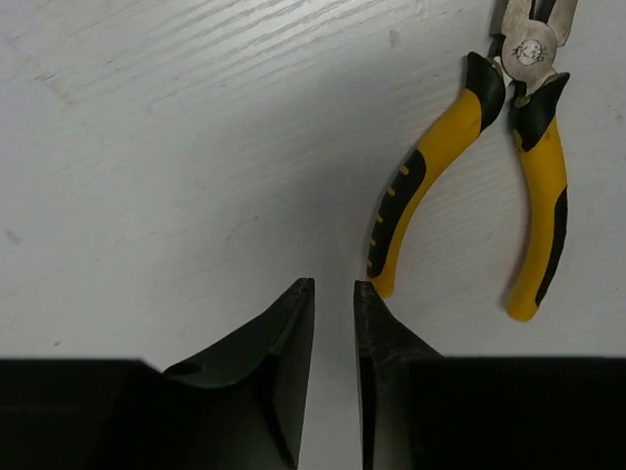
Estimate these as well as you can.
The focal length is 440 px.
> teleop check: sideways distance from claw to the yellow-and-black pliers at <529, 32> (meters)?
Right by 0.063 m.
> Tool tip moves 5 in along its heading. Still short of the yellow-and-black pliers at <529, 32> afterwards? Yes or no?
No.
